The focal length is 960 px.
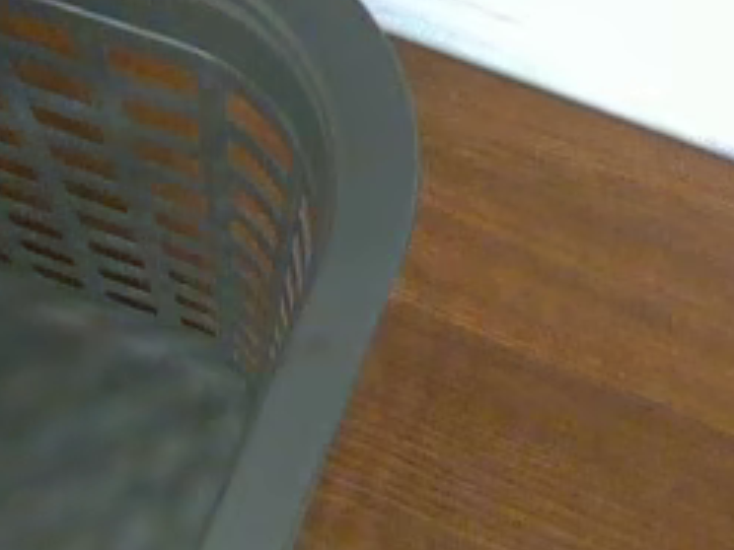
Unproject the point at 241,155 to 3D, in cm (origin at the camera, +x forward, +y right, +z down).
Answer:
(31.1, -4.0, -3.8)

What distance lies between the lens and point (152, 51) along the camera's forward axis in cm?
25.9

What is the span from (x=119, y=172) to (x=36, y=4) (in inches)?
3.03

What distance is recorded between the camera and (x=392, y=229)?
20.6cm

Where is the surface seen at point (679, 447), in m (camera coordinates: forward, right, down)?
(0.473, 0.157, 0.087)

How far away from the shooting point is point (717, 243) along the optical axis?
51.4cm

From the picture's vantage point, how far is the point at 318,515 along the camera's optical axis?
1.490ft

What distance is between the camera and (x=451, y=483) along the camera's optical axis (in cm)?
46.2

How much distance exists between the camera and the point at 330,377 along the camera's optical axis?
0.192 metres

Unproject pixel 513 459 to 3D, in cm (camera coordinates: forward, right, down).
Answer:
(46.7, 7.2, 9.1)

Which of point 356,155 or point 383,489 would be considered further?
point 383,489

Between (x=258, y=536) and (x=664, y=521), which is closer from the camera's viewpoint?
(x=258, y=536)

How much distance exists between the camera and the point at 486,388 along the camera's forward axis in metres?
0.480

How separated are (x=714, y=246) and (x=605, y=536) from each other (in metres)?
0.169

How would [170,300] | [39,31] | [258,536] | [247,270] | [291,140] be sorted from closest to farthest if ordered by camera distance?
[258,536]
[291,140]
[39,31]
[247,270]
[170,300]

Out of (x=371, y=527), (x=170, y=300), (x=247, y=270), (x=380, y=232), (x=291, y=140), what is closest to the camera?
(x=380, y=232)

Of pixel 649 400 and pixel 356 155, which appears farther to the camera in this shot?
pixel 649 400

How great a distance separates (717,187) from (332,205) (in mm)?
376

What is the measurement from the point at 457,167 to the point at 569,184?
6.2cm

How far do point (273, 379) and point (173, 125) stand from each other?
14.1cm

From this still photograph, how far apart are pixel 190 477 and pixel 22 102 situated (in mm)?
192

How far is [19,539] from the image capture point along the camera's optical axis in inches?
16.53

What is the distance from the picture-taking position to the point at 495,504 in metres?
0.459
